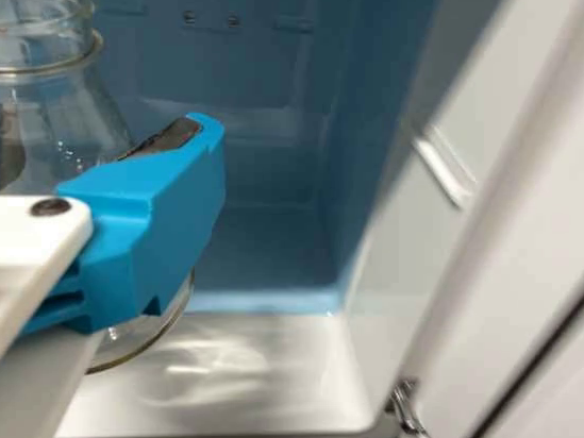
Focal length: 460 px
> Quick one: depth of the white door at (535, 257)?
6.6 inches.
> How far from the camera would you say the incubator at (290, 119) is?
14.8 inches.
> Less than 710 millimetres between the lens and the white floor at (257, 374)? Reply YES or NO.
YES.
